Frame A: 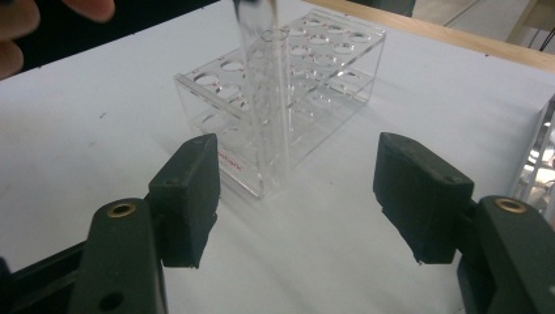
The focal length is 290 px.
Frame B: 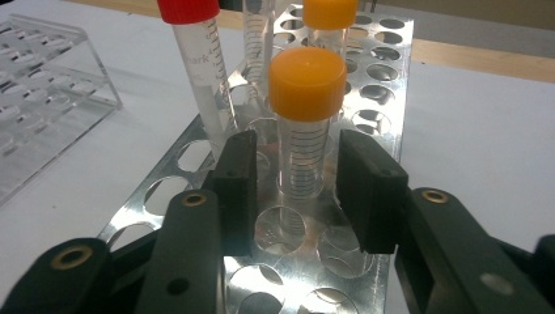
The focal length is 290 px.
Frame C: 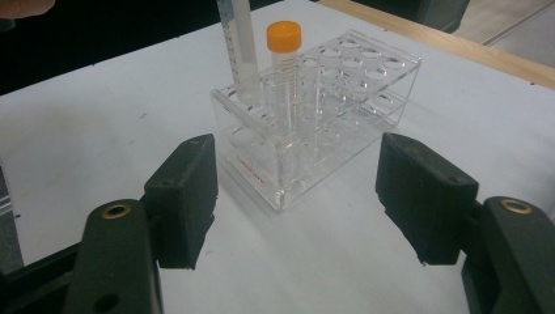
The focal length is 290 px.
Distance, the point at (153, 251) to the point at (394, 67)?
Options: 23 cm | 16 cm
23 cm
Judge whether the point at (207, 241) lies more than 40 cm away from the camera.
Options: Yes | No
No
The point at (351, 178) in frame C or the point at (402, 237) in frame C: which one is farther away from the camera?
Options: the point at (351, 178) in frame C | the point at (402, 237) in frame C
the point at (351, 178) in frame C
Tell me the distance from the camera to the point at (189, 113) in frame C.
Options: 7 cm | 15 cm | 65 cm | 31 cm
31 cm
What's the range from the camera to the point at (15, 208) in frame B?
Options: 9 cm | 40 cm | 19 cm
19 cm
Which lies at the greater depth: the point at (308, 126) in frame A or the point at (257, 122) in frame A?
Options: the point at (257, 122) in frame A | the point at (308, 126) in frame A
the point at (308, 126) in frame A
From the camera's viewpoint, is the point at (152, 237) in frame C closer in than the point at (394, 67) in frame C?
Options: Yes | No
Yes
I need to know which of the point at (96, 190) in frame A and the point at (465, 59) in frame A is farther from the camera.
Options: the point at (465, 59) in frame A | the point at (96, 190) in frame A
the point at (465, 59) in frame A
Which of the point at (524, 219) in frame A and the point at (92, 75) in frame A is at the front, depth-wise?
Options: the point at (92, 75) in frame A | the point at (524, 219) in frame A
the point at (524, 219) in frame A
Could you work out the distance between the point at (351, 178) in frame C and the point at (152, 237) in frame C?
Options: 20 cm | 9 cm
20 cm
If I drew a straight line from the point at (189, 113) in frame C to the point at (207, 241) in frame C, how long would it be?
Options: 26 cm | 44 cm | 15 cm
15 cm
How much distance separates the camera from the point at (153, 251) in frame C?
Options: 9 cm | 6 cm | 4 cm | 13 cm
6 cm
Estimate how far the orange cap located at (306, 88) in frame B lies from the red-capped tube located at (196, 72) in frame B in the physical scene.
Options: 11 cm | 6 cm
6 cm
